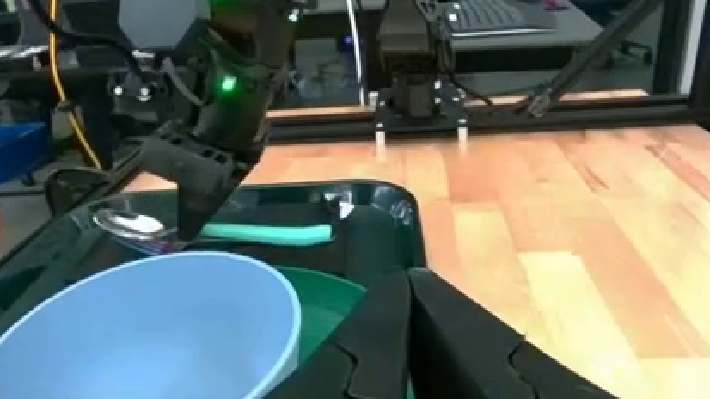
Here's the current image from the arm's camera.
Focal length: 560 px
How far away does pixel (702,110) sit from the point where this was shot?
Approximately 0.696 metres.
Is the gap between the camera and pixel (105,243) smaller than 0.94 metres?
Yes
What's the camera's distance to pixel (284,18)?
Depth: 0.385 metres.
